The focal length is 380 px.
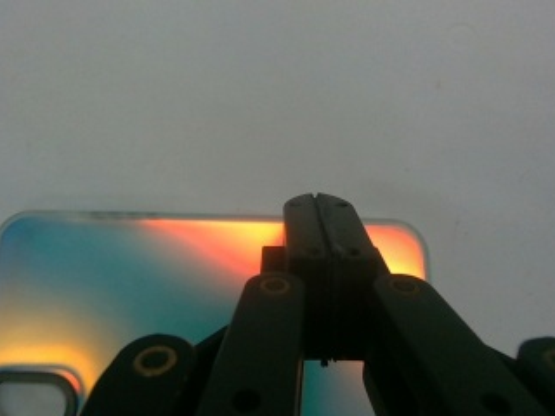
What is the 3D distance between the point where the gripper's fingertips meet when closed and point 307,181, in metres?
0.033

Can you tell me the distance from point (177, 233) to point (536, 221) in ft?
0.429

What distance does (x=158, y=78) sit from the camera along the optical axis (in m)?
0.150

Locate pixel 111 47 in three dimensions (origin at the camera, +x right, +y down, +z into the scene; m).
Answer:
(-0.068, -0.066, 0.154)

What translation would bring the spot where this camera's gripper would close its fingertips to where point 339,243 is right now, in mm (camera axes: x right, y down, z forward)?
(3, 1, -32)

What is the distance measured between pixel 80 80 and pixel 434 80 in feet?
0.465

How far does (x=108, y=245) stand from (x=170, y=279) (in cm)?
2.5

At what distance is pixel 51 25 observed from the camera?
15.6 cm

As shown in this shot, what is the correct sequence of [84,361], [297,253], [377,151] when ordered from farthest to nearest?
[377,151] > [84,361] > [297,253]

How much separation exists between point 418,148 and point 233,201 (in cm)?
7.3

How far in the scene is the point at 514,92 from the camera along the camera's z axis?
14.9 centimetres

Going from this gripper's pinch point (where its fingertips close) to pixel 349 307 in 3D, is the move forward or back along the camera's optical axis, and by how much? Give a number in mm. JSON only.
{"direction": "back", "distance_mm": 36}

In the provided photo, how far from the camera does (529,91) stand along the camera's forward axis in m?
0.149

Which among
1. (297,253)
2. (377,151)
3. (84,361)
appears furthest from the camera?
(377,151)

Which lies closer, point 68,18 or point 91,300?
point 91,300

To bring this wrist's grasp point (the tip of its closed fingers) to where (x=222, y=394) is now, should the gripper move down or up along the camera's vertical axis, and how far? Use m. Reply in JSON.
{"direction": "down", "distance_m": 0.017}

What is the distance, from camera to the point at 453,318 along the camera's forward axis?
2.45 inches

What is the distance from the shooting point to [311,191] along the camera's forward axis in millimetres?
140

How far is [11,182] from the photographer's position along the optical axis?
0.141 m

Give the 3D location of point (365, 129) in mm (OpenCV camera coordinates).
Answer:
(34, -30, 145)

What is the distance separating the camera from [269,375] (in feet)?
0.165

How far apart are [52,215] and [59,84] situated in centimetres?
5.5

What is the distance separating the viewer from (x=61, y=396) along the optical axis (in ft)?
0.407

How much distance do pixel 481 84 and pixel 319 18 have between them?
0.232ft

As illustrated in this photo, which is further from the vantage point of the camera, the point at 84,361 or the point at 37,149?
the point at 37,149

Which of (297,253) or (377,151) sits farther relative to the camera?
(377,151)

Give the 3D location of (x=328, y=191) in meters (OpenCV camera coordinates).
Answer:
(0.019, -0.006, 0.140)
